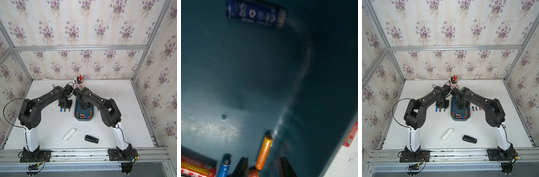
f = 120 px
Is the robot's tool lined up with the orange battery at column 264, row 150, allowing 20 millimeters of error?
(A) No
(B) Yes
(A) No

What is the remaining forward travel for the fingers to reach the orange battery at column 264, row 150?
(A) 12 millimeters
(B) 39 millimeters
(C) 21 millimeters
(B) 39 millimeters

